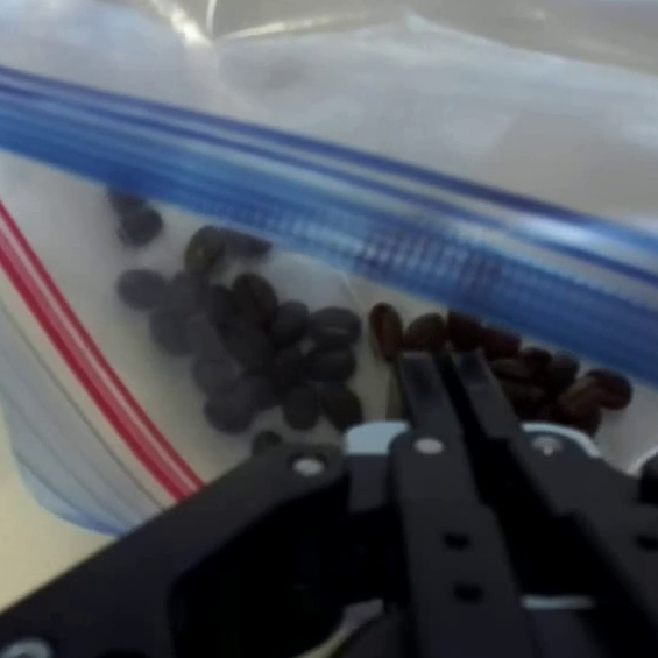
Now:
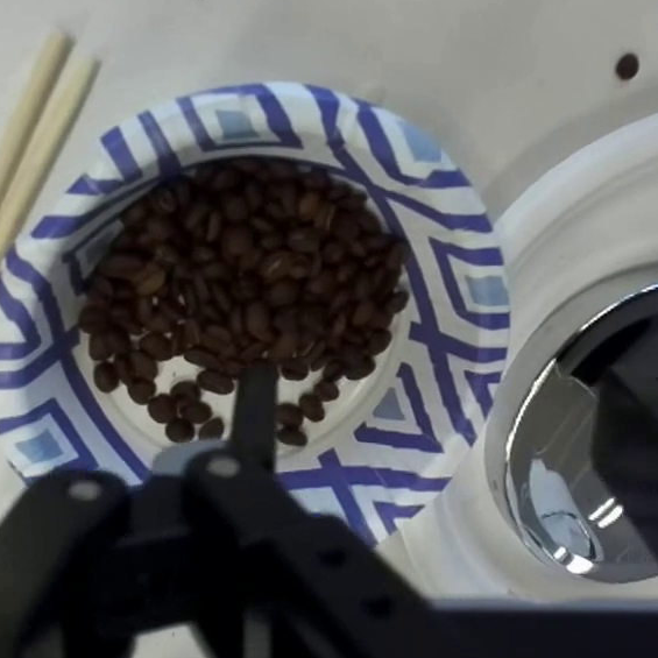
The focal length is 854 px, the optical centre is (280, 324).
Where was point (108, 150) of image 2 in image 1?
out of view
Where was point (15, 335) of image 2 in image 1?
out of view
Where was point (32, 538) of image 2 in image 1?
on the gripper
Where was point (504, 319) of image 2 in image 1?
out of view
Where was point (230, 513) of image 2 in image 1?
on the gripper
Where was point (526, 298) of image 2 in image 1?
out of view
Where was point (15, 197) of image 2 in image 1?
out of view
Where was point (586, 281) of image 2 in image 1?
out of view
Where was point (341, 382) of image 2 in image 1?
out of view
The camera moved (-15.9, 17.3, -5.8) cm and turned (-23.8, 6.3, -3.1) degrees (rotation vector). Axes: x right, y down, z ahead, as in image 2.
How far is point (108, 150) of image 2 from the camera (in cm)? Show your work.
Same point in image 1: out of view, so can't triangulate
Depth by eye ≈ 20.8 cm
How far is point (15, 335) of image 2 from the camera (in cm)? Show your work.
Same point in image 1: out of view, so can't triangulate
Depth by eye ≈ 21.7 cm
